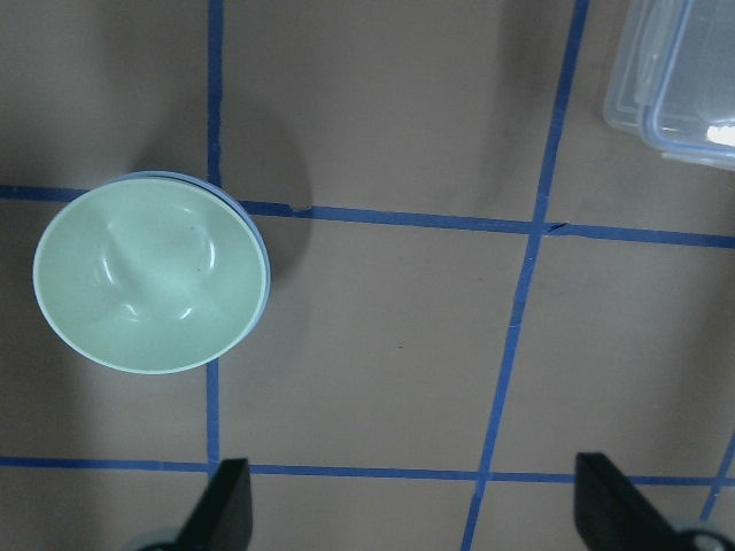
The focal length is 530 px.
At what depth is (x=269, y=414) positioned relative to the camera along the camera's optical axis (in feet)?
1.506

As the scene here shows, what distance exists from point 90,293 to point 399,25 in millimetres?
276

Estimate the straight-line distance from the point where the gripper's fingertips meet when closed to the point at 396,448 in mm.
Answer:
334

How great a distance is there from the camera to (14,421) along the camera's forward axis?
0.446m

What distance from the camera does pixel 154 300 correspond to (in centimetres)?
39.7

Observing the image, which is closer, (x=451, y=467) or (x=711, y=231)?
(x=711, y=231)

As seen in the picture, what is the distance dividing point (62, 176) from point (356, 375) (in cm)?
26.9

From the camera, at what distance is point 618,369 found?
0.462 m

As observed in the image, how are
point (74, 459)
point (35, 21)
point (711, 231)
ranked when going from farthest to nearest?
point (74, 459), point (711, 231), point (35, 21)

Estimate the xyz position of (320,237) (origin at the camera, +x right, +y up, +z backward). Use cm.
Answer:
(-3.7, 2.9, -40.6)

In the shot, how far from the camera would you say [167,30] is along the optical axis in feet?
1.146

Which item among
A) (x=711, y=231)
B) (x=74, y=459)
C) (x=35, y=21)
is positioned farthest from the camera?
(x=74, y=459)

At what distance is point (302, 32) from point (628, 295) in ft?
1.060

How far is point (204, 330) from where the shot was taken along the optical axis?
38.6 cm

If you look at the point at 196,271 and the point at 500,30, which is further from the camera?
the point at 196,271

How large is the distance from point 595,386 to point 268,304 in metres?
0.291

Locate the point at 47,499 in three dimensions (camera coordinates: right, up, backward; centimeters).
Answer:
(-28.9, -20.1, -47.6)

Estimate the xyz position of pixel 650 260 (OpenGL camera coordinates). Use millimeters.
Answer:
(225, 12, -428)

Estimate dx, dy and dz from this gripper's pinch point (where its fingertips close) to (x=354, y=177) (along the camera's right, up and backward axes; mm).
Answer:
(-23, 130, -231)

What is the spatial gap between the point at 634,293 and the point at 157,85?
0.395 meters

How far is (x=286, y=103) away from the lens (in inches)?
14.59

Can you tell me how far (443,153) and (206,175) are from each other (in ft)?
0.568

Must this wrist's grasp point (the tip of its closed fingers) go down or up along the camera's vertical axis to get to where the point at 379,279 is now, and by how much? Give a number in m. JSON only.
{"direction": "up", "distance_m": 0.055}

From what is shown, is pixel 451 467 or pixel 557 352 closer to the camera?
pixel 557 352

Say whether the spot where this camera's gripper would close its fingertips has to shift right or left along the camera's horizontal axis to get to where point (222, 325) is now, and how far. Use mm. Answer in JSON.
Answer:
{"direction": "left", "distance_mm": 118}

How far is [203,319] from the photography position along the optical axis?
0.393 metres

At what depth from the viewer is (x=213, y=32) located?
0.352 meters
